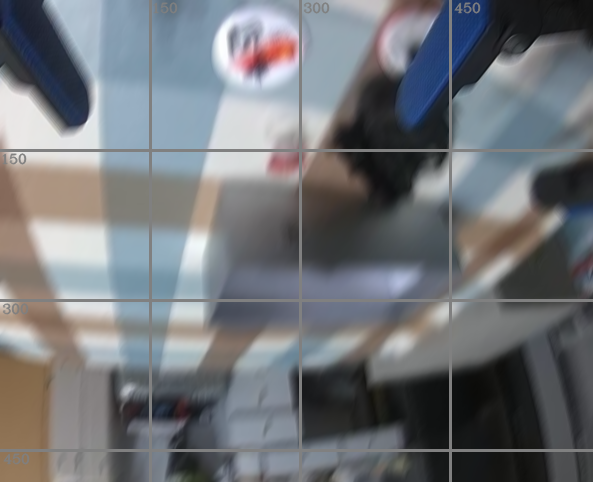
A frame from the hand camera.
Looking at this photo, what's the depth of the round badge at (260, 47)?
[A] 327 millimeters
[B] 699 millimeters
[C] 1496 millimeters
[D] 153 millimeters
D
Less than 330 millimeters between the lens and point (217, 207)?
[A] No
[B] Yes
B
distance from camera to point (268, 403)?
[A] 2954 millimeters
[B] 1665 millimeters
B
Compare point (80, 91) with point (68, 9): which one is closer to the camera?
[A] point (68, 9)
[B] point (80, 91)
B
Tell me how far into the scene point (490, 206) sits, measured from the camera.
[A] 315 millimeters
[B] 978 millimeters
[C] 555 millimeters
A
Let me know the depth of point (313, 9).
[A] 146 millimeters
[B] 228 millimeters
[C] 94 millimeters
A
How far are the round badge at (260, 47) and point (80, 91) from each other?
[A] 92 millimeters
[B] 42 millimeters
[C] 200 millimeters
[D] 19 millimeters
A
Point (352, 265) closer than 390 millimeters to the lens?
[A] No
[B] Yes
B
